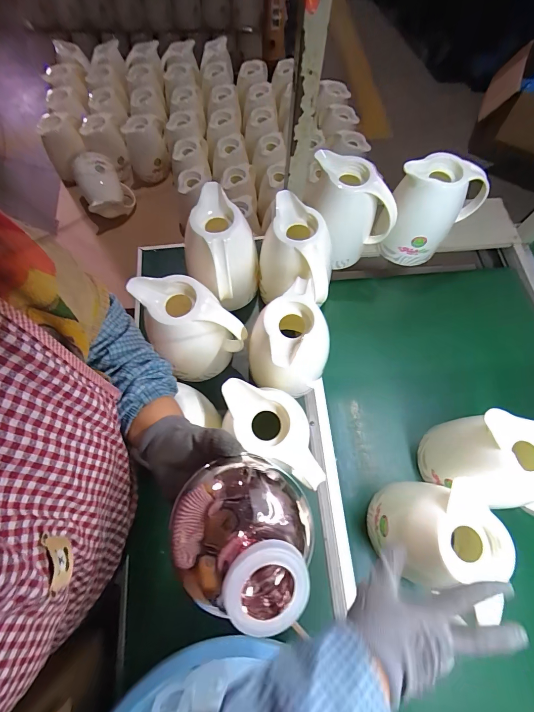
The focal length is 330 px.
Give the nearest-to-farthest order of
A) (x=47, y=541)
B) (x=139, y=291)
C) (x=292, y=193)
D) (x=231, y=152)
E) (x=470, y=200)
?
(x=47, y=541)
(x=139, y=291)
(x=292, y=193)
(x=470, y=200)
(x=231, y=152)

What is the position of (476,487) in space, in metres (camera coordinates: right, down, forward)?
(0.267, 0.168, 0.423)

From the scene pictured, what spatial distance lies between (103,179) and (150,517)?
1155 millimetres

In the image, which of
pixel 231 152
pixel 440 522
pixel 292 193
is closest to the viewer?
pixel 440 522

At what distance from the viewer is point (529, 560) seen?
23.24 inches

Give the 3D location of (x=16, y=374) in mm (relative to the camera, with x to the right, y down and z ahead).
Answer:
(-172, 13, 229)

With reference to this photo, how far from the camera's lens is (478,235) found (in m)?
0.796

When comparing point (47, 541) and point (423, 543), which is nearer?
point (47, 541)

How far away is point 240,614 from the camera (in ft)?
0.712

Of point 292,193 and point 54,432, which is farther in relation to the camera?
point 292,193

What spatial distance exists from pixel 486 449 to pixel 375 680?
1.045 ft

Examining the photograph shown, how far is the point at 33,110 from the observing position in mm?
1295

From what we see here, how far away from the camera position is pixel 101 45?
1.440 metres

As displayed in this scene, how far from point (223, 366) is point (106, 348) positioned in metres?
0.286

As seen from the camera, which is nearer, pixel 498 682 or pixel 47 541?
pixel 47 541

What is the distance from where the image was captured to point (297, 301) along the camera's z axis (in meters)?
0.515

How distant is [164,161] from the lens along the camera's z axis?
1292 millimetres

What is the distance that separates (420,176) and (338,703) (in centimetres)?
75.1

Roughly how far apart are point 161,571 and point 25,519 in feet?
1.271

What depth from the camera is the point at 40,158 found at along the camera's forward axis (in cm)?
131.6

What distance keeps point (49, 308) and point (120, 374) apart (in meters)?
0.132

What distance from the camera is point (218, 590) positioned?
10.09 inches

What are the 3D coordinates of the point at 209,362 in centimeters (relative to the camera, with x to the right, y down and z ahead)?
(-10.3, 1.1, 59.1)
